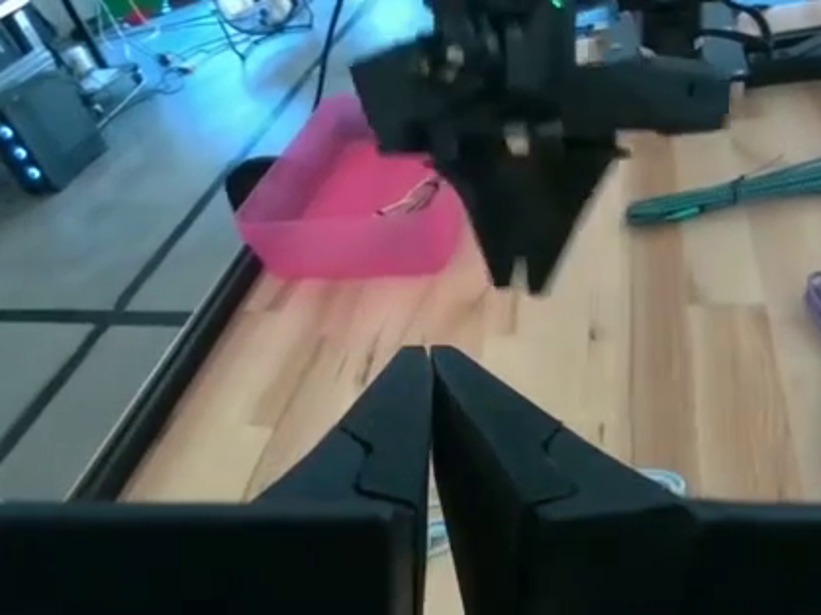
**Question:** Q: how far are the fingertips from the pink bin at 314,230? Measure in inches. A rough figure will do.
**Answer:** About 16 in.

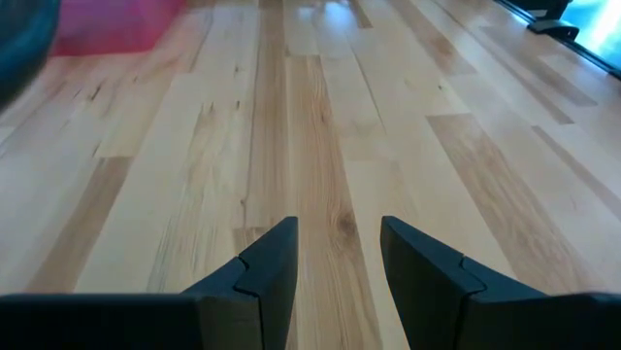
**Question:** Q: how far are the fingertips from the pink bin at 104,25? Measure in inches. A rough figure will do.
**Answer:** About 17 in.

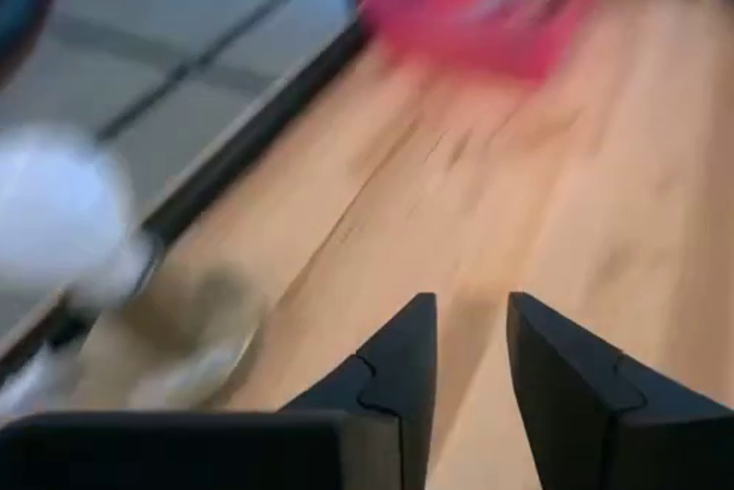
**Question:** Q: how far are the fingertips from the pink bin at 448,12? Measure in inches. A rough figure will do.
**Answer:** About 14 in.

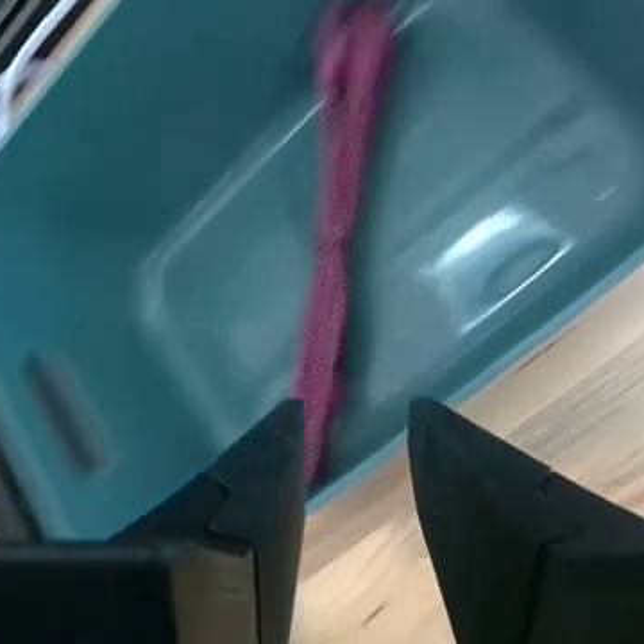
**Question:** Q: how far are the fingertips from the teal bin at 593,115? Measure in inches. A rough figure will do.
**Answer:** About 5 in.

